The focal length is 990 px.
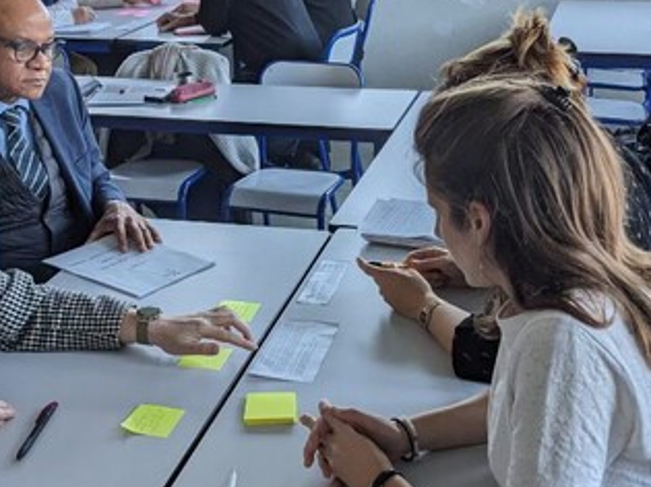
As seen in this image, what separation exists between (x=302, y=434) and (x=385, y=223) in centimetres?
82

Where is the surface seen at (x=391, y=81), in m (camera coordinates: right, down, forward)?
(0.40, -0.99, 6.00)

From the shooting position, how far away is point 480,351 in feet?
5.06

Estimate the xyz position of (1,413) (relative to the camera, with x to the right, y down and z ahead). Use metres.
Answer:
(-0.47, 0.25, 1.45)

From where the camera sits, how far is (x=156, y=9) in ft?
18.1

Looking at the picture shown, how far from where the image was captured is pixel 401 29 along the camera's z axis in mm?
5885

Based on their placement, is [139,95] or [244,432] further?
[139,95]

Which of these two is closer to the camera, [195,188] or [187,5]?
[195,188]

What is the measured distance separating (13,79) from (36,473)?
1.14m

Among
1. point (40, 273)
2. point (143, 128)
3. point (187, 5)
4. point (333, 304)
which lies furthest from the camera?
point (187, 5)

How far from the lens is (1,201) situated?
2249 millimetres

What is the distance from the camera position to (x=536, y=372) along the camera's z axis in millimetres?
1002

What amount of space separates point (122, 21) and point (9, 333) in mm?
3710

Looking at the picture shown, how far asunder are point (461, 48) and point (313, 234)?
3.90m

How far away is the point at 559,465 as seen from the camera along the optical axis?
0.98 metres

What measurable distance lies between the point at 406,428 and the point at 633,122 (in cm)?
315

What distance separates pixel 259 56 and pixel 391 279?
2.92 meters

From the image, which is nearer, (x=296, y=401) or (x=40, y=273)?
(x=296, y=401)

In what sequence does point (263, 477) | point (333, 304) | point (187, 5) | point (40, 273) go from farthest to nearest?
1. point (187, 5)
2. point (40, 273)
3. point (333, 304)
4. point (263, 477)

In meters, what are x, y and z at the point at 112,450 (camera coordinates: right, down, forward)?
(-0.30, 0.29, 1.39)

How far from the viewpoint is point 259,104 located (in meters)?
3.37

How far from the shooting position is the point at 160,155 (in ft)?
12.3

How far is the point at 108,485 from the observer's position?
1308 millimetres
